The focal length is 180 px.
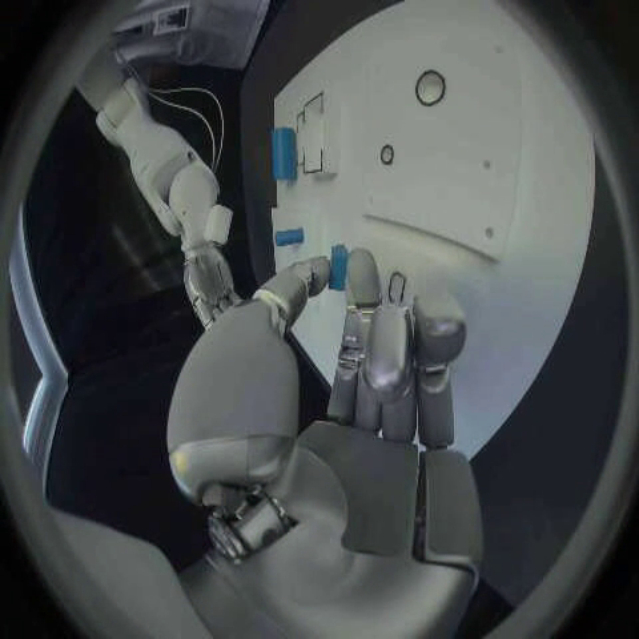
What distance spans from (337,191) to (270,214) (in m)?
0.217

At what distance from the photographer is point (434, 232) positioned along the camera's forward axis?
0.311 ft

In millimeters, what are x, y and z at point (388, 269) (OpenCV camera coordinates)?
(55, -33, 137)

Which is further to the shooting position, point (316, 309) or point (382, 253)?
point (316, 309)

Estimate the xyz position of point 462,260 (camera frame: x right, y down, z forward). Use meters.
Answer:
(0.087, -0.029, 0.087)

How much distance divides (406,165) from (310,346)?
26.8 centimetres

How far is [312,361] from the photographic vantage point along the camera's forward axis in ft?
1.097

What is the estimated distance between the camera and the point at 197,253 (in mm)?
249

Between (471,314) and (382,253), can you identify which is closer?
(471,314)

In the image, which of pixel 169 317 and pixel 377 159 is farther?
pixel 169 317

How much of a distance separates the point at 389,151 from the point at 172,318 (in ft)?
5.057

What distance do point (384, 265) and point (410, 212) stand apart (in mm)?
42

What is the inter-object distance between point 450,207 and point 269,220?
33.7 cm

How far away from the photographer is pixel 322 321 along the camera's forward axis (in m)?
0.259

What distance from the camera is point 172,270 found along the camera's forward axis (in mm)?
947

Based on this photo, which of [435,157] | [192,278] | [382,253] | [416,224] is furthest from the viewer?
[192,278]

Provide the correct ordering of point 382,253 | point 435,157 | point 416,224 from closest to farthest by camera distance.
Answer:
1. point 435,157
2. point 416,224
3. point 382,253

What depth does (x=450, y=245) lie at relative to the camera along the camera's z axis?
91 mm

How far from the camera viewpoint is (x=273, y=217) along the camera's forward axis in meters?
0.293

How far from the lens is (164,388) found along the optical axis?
70.6cm

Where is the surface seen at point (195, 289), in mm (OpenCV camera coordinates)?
(-188, -37, 228)

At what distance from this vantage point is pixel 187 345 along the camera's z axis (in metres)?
0.938

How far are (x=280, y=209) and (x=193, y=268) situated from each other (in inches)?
6.29
